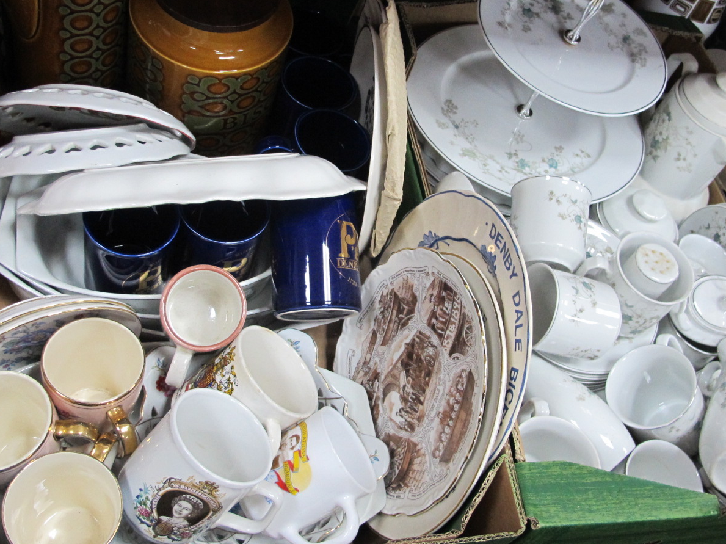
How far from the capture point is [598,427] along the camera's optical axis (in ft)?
2.69

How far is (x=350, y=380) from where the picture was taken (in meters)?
0.83

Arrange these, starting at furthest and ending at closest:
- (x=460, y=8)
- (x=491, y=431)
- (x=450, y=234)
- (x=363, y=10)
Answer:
(x=460, y=8) > (x=363, y=10) > (x=450, y=234) > (x=491, y=431)

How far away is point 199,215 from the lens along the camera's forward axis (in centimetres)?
80

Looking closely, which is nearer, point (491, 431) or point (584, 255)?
point (491, 431)

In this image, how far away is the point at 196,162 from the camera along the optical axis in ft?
2.07

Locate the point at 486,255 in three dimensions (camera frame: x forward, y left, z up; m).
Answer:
(0.70, -0.12, 0.02)

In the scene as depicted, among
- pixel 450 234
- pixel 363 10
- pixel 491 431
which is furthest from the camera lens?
pixel 363 10

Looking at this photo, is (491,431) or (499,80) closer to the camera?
(491,431)

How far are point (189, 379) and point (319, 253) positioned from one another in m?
0.18

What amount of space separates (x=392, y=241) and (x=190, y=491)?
0.40m

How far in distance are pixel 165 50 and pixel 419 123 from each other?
1.09 feet

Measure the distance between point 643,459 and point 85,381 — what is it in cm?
63

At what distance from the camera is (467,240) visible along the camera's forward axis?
0.74m

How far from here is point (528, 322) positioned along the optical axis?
2.04 ft

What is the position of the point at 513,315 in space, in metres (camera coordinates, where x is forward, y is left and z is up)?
(0.66, -0.14, -0.04)

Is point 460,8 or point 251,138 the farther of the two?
point 460,8

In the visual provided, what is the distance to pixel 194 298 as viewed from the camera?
29.1 inches

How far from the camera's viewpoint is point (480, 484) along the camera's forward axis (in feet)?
2.28

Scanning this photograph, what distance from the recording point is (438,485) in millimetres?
694

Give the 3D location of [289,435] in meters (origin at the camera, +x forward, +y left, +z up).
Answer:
(0.69, 0.07, -0.16)

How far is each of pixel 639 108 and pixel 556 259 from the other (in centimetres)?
20

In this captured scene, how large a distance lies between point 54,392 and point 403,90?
16.9 inches
